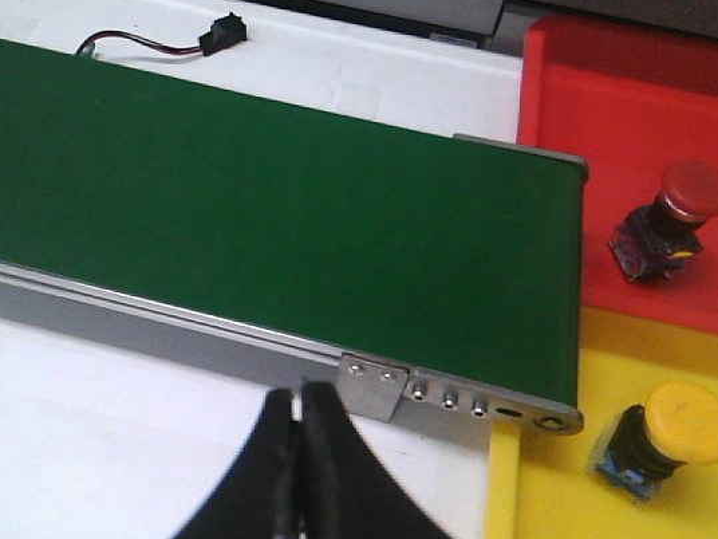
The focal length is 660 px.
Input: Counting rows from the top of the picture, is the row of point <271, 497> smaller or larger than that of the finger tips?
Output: Larger.
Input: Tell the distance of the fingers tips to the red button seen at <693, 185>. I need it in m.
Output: About 0.333 m.
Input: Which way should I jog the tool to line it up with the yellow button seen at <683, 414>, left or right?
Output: Right.
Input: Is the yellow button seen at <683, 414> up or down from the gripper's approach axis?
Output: Down.
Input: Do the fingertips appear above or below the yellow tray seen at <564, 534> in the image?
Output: Above.
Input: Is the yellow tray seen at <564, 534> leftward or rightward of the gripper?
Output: Right.
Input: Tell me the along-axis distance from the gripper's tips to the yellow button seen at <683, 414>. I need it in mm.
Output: About 156 mm.
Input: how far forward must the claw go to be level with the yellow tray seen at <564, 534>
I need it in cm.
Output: About 16.9 cm.
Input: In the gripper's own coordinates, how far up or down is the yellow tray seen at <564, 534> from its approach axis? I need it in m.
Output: Down: 0.178 m.
